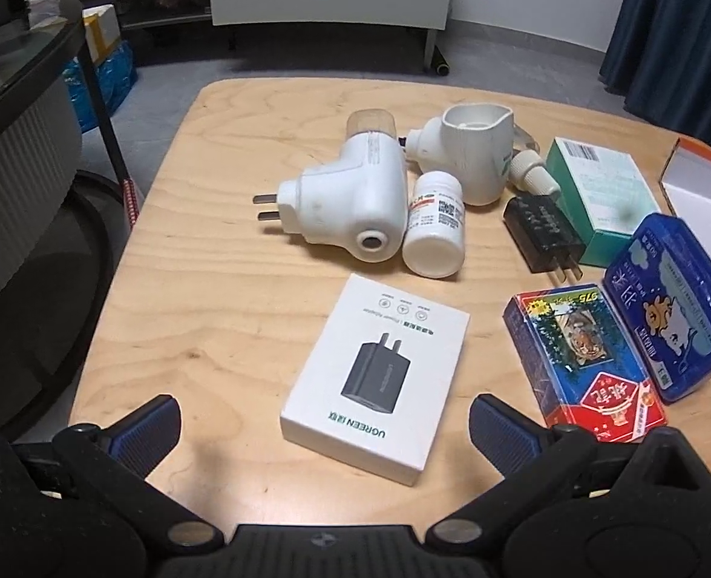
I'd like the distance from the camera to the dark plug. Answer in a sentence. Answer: Its depth is about 232 millimetres.
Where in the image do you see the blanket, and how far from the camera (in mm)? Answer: I can't find the blanket in this picture.
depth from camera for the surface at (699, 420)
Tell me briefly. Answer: Somewhere near 187 millimetres.
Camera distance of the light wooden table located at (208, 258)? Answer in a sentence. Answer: I'd say 234 millimetres.
